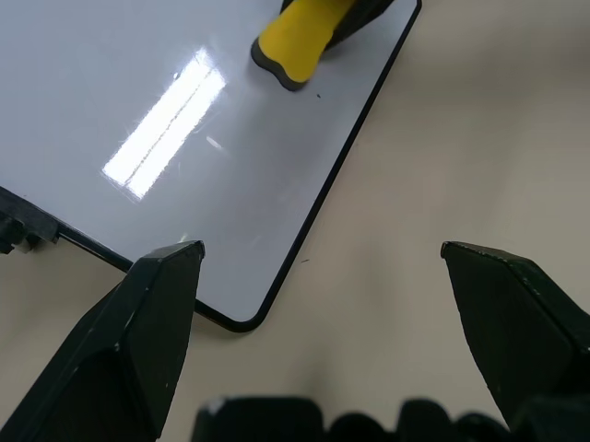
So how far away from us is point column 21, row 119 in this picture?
14.6 cm
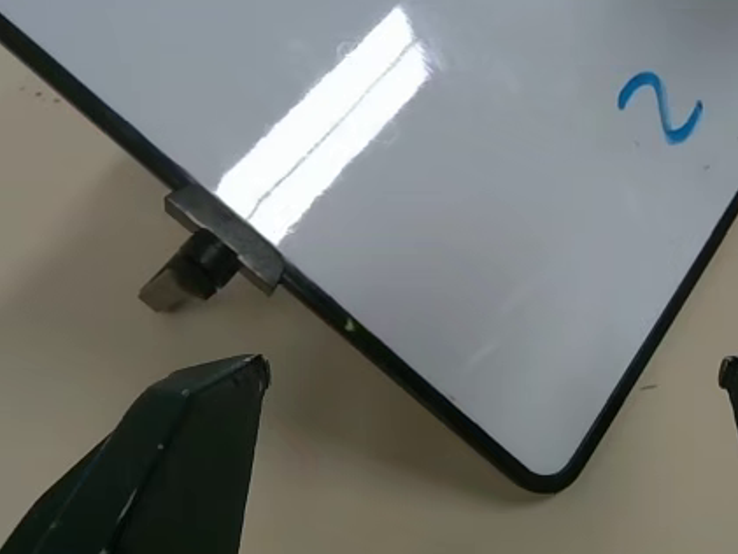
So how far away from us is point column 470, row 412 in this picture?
18.4 cm
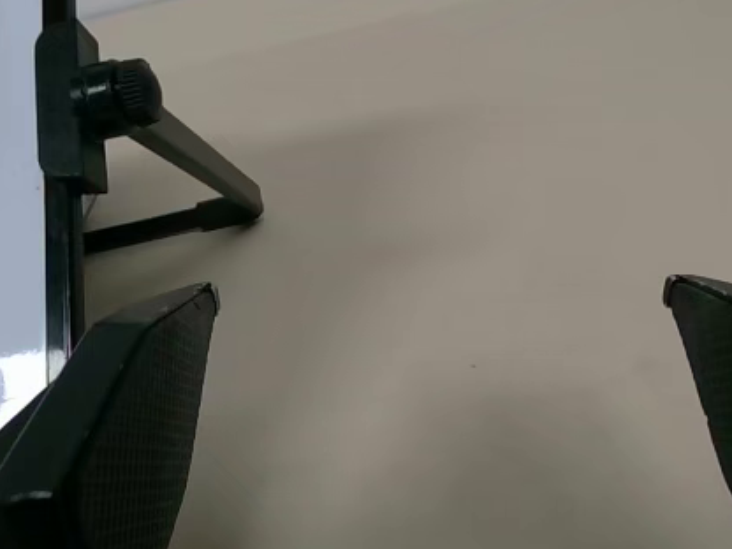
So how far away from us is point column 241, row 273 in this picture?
23.9 cm
